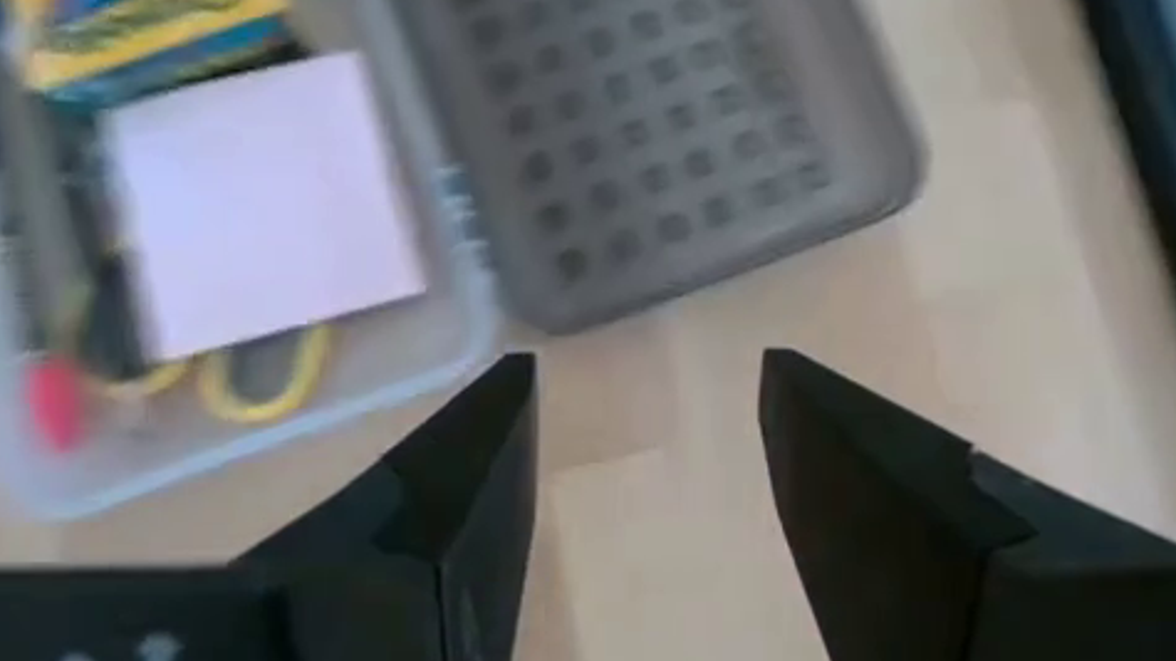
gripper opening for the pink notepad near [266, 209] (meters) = 0.084
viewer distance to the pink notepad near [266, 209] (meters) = 0.240
